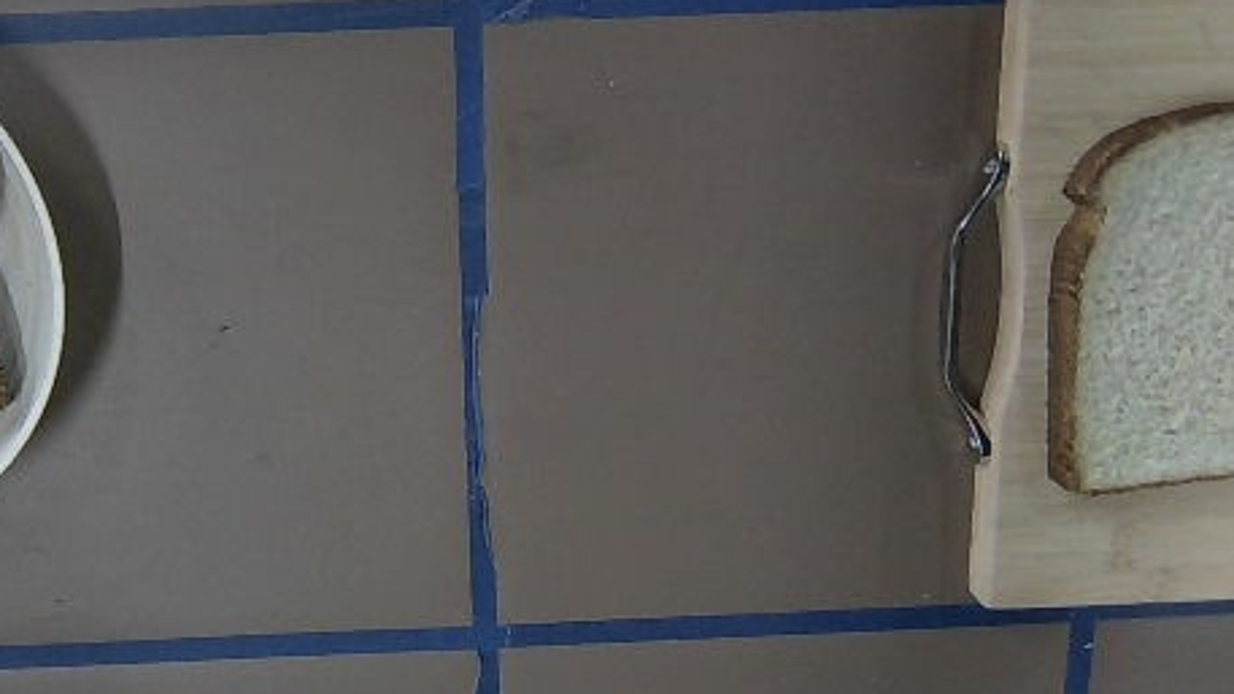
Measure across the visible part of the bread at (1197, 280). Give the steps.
Real size ≈ 13.3 cm
Endpoints: (1197, 106), (1197, 479)
Size in the image = 479 - 106 = 373 px
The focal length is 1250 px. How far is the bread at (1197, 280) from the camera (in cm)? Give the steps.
Distance from the camera = focal length × real size / size in the image = 1250 × 13.3 / 373 = 44.6 cm
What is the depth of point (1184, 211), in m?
0.430
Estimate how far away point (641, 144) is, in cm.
44.6
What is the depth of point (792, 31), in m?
0.437
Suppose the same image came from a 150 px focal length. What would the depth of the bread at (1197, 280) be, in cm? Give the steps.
Distance from the camera = focal length × real size / size in the image = 150 × 13.3 / 373 = 5.3 cm
